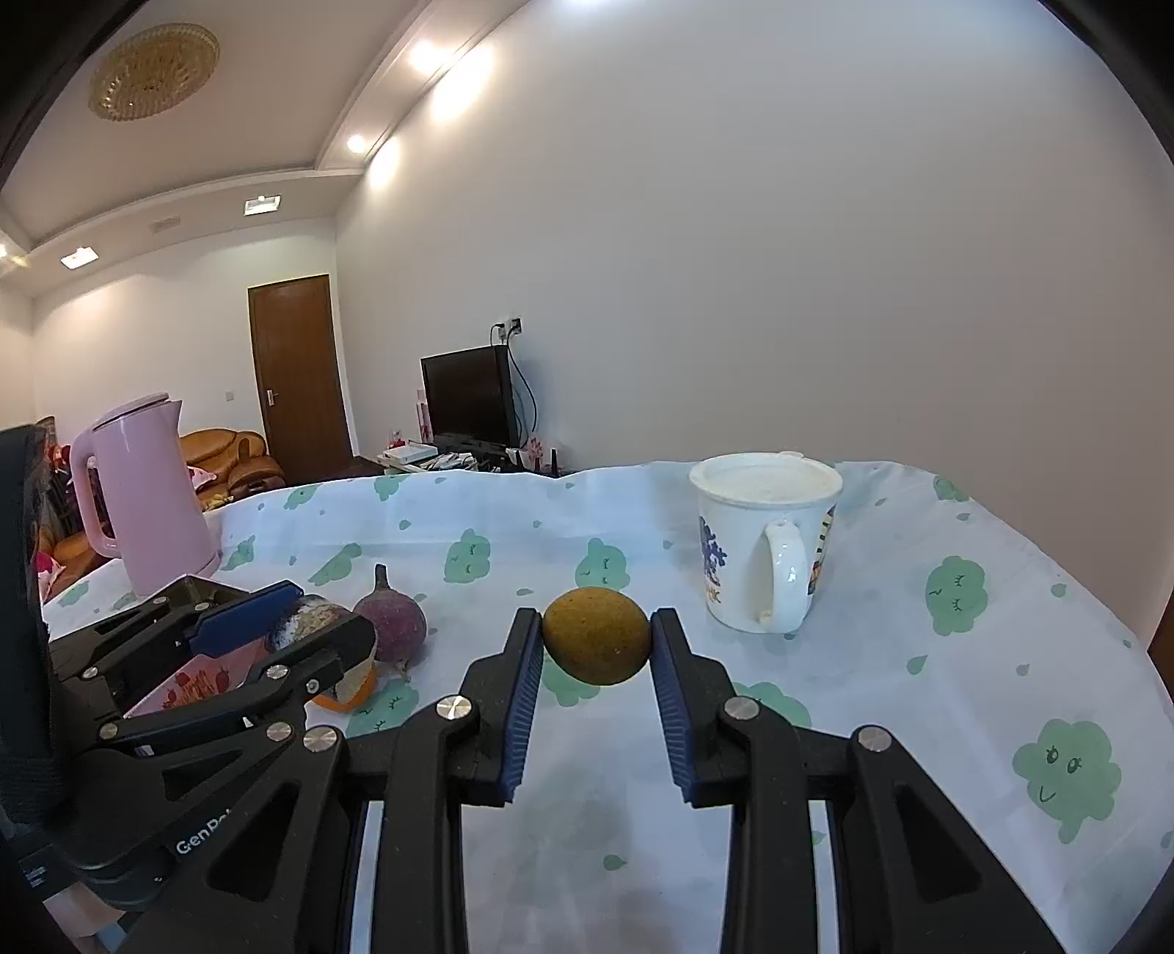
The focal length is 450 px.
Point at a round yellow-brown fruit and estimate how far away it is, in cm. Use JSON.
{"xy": [594, 635], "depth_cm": 10.9}
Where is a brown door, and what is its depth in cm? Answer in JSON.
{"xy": [296, 375], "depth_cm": 352.3}
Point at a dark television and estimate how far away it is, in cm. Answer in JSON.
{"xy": [469, 399], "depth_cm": 197.4}
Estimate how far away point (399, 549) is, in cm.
40.5
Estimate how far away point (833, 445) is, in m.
1.062
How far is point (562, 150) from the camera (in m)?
1.324
